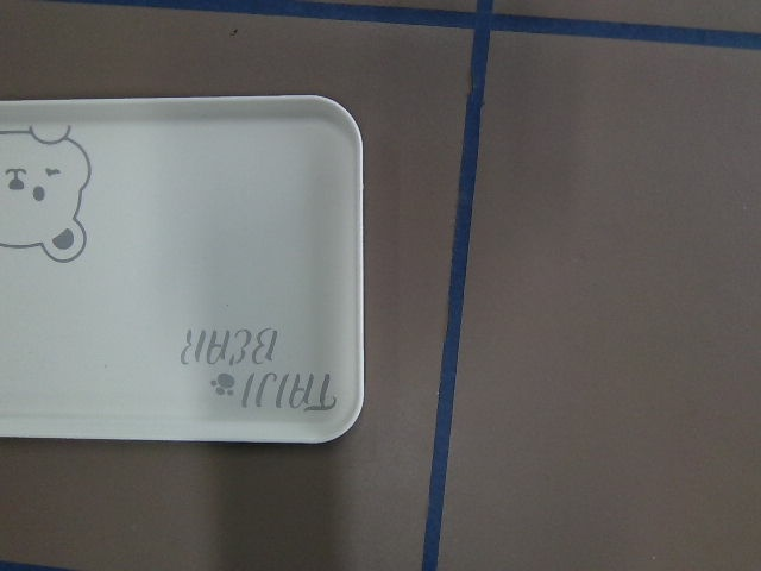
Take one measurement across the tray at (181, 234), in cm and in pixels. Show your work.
Actual size ≈ 22.4 cm
Opposite edges: (181, 99), (181, 439)
Size in the image = 439 − 99 = 340 px
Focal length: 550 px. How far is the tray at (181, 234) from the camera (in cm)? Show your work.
Depth = focal length × actual size / size in the image = 550 × 22.4 / 340 = 36.2 cm
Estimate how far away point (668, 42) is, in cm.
34.4
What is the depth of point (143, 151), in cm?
36.1
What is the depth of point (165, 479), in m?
0.378
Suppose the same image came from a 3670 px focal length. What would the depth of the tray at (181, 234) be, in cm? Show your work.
Depth = focal length × actual size / size in the image = 3670 × 22.4 / 340 = 241.8 cm
